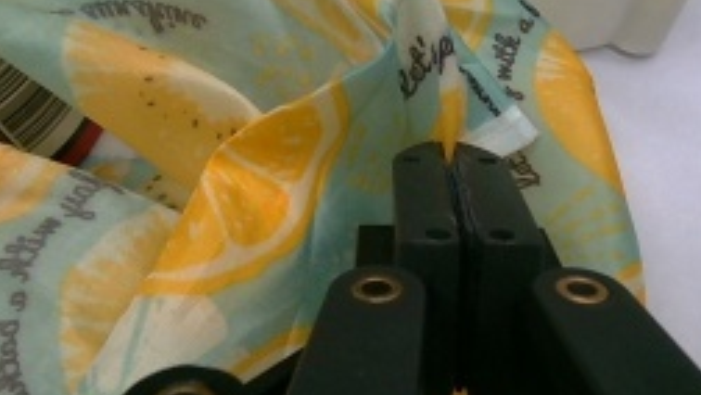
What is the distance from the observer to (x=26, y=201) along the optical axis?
11.2 cm

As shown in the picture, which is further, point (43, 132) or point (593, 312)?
point (43, 132)

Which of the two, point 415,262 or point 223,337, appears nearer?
point 415,262

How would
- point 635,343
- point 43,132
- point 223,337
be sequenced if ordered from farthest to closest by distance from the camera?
point 43,132 > point 223,337 > point 635,343

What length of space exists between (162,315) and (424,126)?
0.177ft

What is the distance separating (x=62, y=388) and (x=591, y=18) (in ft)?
0.46

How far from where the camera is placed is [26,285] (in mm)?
108

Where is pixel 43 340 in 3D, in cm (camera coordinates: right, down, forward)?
(-5.1, 2.4, 10.5)

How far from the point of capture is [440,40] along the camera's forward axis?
103mm

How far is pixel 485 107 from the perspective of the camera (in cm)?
10.7

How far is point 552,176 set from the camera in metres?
0.11

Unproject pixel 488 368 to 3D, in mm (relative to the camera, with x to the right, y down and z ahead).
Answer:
(18, 22, 78)

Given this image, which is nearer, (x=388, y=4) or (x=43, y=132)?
(x=388, y=4)

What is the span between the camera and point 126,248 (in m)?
0.12

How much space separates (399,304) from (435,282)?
0.01 metres

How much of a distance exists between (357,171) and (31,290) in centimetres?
6.0

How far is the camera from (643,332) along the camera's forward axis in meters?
0.06

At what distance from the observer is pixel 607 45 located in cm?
16.3

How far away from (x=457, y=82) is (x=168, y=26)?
0.209ft

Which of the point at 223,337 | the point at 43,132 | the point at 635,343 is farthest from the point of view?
the point at 43,132

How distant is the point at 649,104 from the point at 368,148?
0.09 meters

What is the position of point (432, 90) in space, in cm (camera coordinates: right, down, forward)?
(1.5, -1.9, 10.6)

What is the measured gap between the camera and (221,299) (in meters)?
0.10
